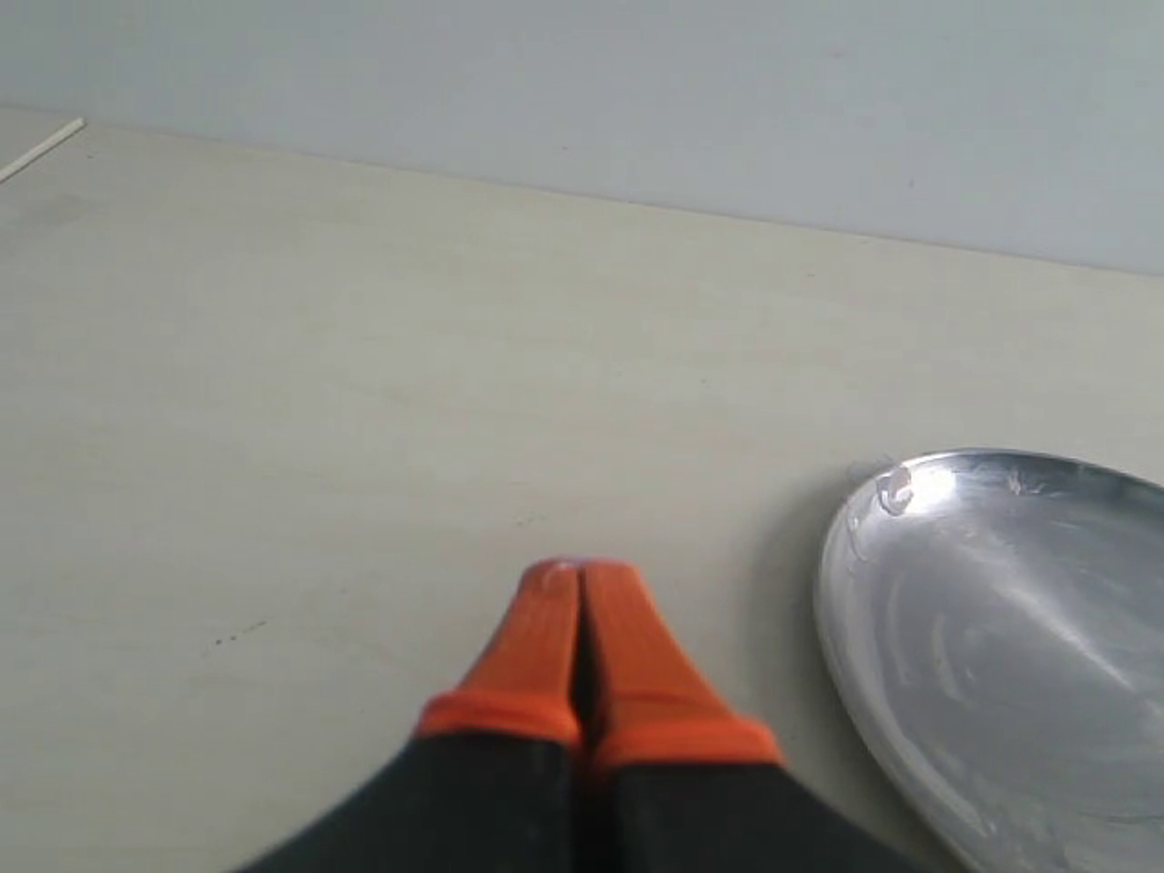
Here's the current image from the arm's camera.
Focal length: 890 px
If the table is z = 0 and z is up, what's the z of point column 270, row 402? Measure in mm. 0
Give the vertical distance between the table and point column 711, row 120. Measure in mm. 66
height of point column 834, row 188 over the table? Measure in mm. 30
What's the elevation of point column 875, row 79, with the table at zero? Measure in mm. 108
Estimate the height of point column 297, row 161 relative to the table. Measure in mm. 0
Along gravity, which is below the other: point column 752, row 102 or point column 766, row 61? point column 752, row 102
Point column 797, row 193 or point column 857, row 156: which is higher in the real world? point column 857, row 156
